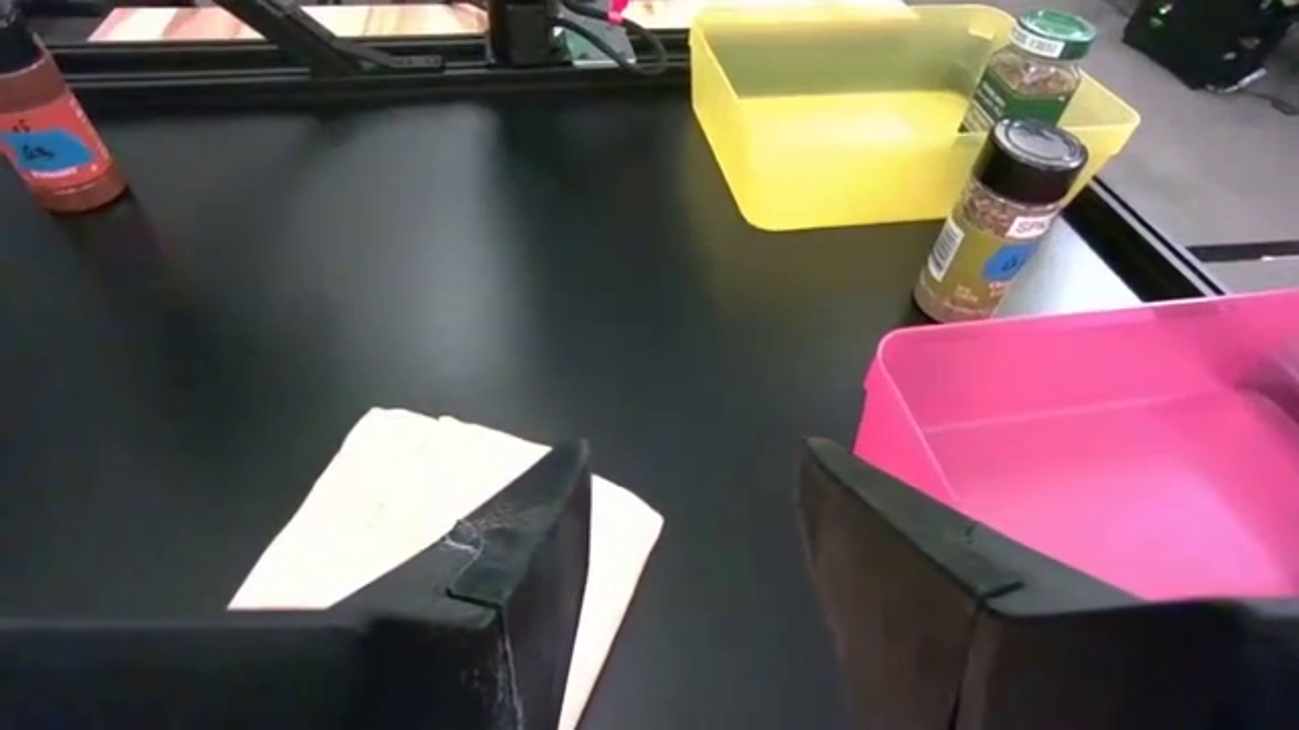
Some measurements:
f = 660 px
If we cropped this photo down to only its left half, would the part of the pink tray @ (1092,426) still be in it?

no

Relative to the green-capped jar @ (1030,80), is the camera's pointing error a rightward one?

no

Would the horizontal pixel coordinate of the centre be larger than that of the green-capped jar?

no

